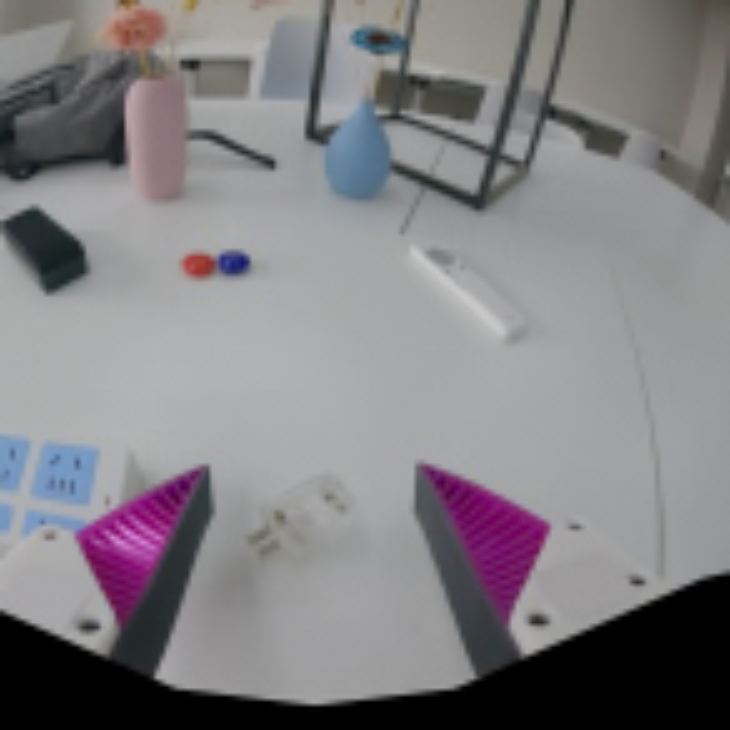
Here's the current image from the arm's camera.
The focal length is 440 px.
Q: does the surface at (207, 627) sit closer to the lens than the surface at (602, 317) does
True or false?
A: true
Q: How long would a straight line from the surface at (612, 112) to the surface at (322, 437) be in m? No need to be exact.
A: 3.68 meters
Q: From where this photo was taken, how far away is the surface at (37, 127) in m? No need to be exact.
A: 0.43 meters
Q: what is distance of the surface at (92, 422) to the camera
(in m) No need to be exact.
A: 0.25 meters
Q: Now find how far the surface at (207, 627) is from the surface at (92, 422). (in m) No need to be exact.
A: 0.15 meters
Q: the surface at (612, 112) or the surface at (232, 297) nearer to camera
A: the surface at (232, 297)
